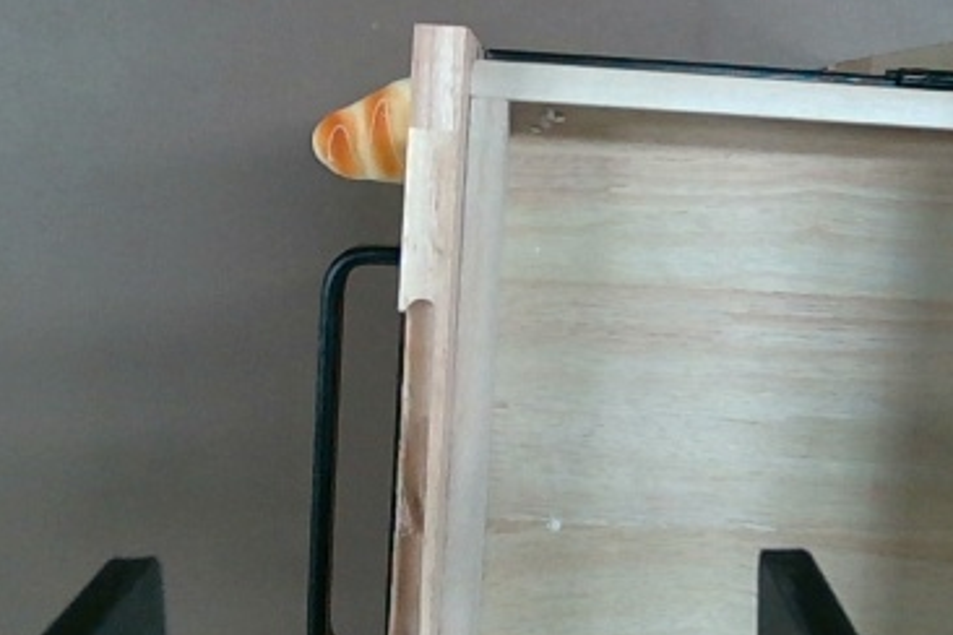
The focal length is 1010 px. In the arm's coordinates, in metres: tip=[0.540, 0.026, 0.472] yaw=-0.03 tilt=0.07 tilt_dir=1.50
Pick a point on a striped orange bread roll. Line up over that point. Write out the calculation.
Striped orange bread roll: pixel (355, 139)
Going straight down, the gripper lands at: (489, 299)
Offset right in the picture ≈ -0.086 m
Offset up in the picture ≈ 0.049 m
Picture right, in the arm's axes = (cos(yaw), sin(yaw)) = (cos(-0.03), sin(-0.03)) = (1.000, -0.030)
Picture up, in the arm's axes = (-sin(yaw), cos(yaw)) = (0.030, 1.000)
Move = offset right × picture right + offset up × picture up = -0.086 × (1.000, -0.030) + 0.049 × (0.030, 1.000) = (-0.085, 0.052) m
Goal = tip + move = (0.540, 0.026) + (-0.085, 0.052) = (0.455, 0.078) m
Distance to move = √((-0.085)² + 0.052²) = 0.100 m
Lined up to begin with (within 0.02 m)? 0.100 ≥ 0.02, so no
